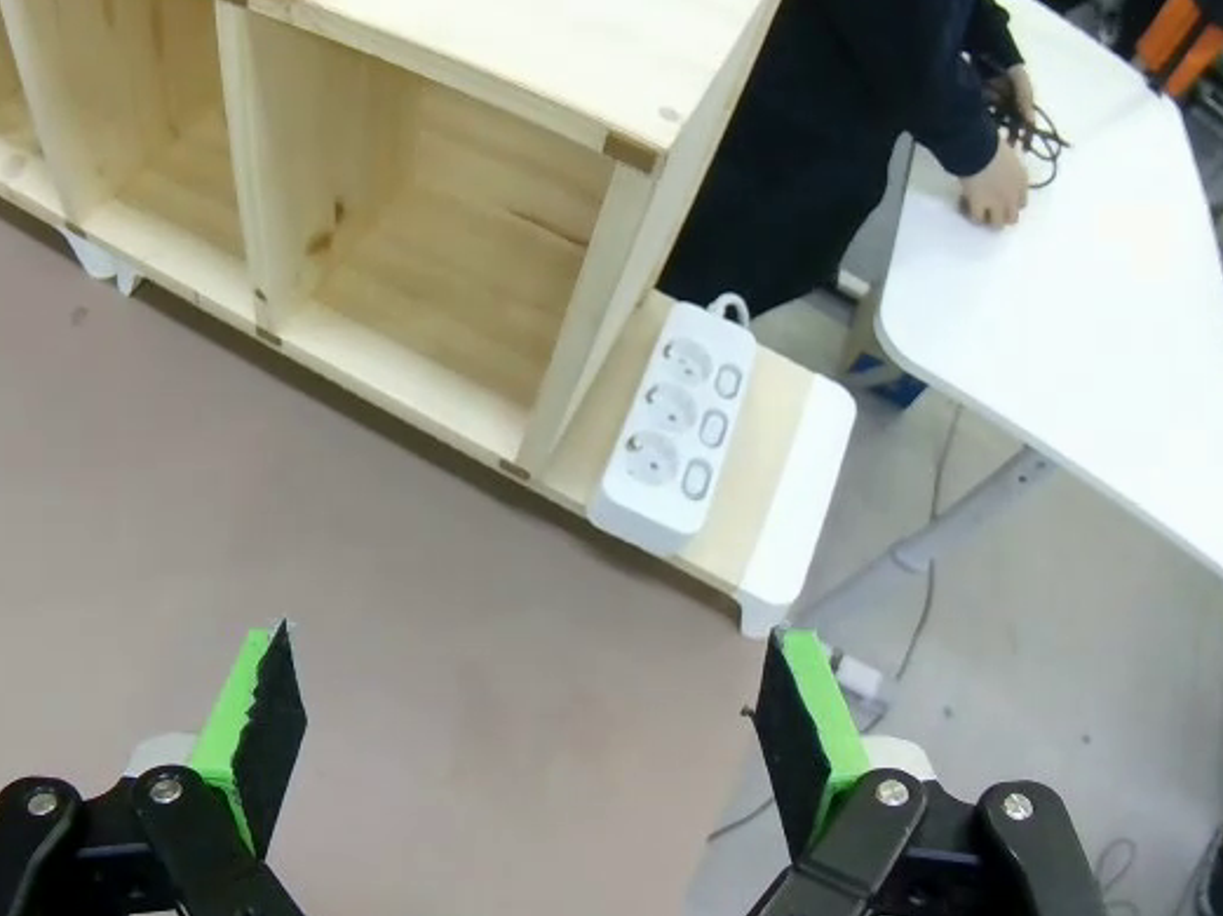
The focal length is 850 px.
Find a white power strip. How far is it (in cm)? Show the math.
Position in the image: (681, 416)
Edge pixels: (634, 399), (731, 440)
Apparent size = √((731 - 634)² + (440 - 399)²) = 105 px
Physical size ≈ 7.0 cm
Distance from the camera = focal length × physical size / apparent size = 850 × 7.0 / 105 = 56.7 cm
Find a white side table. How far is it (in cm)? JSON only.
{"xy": [1127, 346], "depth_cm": 83.1}
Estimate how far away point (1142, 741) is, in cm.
151.6
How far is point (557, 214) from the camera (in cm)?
60.8
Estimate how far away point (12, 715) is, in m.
0.465
